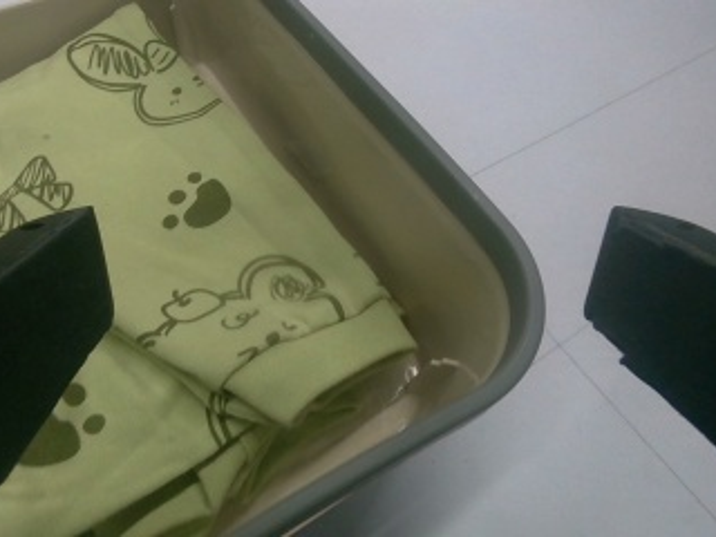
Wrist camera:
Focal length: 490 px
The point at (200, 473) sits 5.6 in from the camera.
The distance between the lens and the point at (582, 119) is 11.5 in.
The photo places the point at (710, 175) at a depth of 11.0 in.
